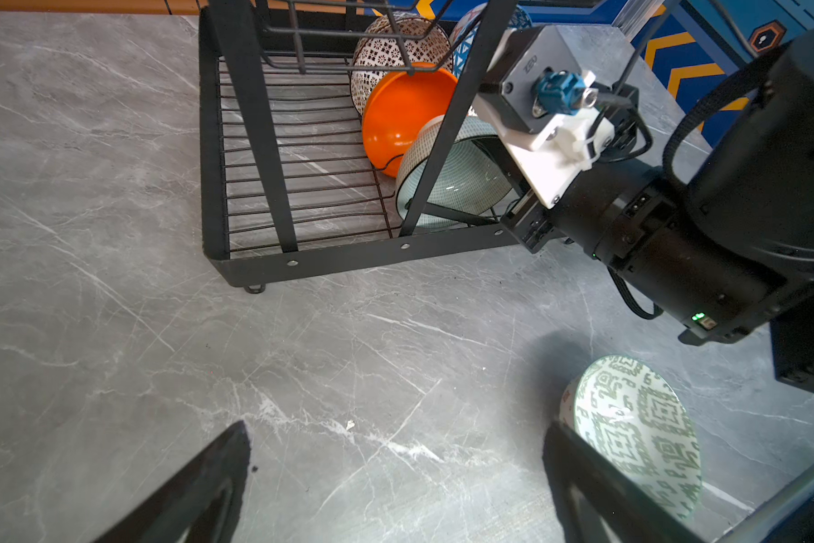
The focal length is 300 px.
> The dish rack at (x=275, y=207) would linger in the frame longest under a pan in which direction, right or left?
left
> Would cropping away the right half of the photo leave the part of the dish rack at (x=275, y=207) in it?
yes
